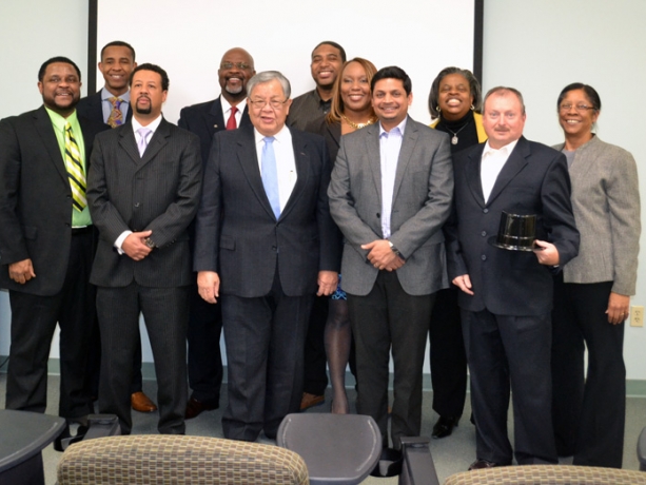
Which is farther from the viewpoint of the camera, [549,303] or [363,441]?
[549,303]

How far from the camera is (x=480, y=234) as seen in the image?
9.95ft

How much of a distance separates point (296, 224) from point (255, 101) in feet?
1.90

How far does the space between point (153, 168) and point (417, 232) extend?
1.23m

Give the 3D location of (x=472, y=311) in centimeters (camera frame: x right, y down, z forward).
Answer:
(63, 29, 312)

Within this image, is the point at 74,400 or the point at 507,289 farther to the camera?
the point at 74,400

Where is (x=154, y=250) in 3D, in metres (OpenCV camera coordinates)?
(-0.76, 0.04, 3.34)

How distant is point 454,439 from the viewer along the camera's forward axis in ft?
12.4

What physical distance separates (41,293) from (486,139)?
2212 mm

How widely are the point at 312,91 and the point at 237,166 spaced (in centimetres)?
103

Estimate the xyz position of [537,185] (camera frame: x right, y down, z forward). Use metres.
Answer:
(0.85, -0.23, 2.95)

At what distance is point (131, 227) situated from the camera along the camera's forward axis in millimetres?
3333

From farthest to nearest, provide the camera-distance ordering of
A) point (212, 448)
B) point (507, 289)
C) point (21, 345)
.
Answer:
point (21, 345) → point (507, 289) → point (212, 448)

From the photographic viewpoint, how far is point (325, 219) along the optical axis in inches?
134

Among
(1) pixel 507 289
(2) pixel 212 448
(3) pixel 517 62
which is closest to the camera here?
(2) pixel 212 448

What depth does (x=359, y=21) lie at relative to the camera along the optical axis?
4442 millimetres

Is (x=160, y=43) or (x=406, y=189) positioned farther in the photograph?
(x=160, y=43)

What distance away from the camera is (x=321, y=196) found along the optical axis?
134 inches

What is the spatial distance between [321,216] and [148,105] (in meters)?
0.95

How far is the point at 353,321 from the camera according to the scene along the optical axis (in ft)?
10.9

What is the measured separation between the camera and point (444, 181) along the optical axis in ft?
10.4

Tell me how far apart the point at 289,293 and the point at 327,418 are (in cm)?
125

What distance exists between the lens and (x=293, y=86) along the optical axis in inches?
177
